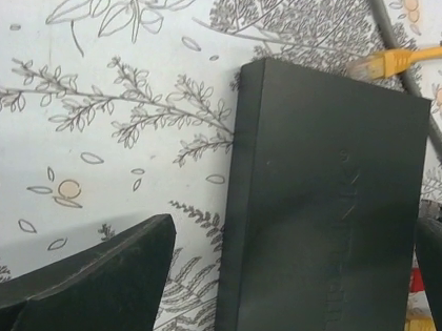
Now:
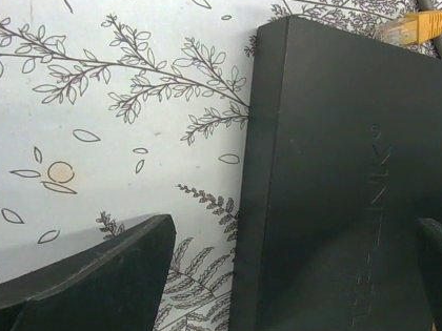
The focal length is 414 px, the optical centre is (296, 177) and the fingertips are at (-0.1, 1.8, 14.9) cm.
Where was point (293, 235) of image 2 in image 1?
[270, 245]
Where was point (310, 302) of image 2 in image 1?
[287, 306]
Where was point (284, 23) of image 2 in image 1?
[261, 64]
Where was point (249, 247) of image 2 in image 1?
[232, 256]
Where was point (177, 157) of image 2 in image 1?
[169, 177]
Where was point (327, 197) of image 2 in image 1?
[301, 212]
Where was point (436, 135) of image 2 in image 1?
[402, 158]
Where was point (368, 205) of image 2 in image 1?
[339, 220]
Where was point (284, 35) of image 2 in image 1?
[261, 73]
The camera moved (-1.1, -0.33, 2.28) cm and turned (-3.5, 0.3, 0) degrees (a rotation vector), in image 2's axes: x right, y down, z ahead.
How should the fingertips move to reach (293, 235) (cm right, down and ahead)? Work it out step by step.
Match in image 1: (270, 245)
Lens distortion: small
Without the rotation = (270, 245) rotated by (3.5, -0.3, 0) degrees = (268, 219)
Parallax in x = 268 − 293 = -25 px
Pixels from centre = 268 − 296 = -28 px
Depth = (focal length × move right − pixels from centre × move ahead) / parallax = (414 × (-1.1) − (-28) × 2.28) / (-25) = (-455.4 − (-63.84)) / (-25) = -391.56 / (-25) = 15.7 cm
Right of the camera = (x − centre x) × depth / focal length = (293 − 296) × 15.7 / 414 = -0.1 cm
Down from the camera = (y − centre y) × depth / focal length = (235 − 177) × 15.7 / 414 = 2.2 cm
From the fingertips = (right, down, depth) − fingertips = (-0.1, 2.2, 15.7) − (-0.1, 1.8, 14.9) = (0.0, 0.4, 0.8) cm
Between the fingers? yes
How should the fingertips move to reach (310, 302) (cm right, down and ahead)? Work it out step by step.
Match in image 1: (287, 306)
Lens distortion: small
Without the rotation = (287, 306) rotated by (3.5, -0.3, 0) degrees = (285, 279)
Parallax in x = 285 − 310 = -25 px
Pixels from centre = 285 − 296 = -11 px
Depth = (focal length × move right − pixels from centre × move ahead) / parallax = (414 × (-1.1) − (-11) × 2.28) / (-25) = (-455.4 − (-25.08)) / (-25) = -430.32 / (-25) = 17.2 cm
Right of the camera = (x − centre x) × depth / focal length = (310 − 296) × 17.2 / 414 = 0.6 cm
Down from the camera = (y − centre y) × depth / focal length = (302 − 177) × 17.2 / 414 = 5.2 cm
From the fingertips = (right, down, depth) − fingertips = (0.6, 5.2, 17.2) − (-0.1, 1.8, 14.9) = (0.7, 3.4, 2.3) cm
Between the fingers? no
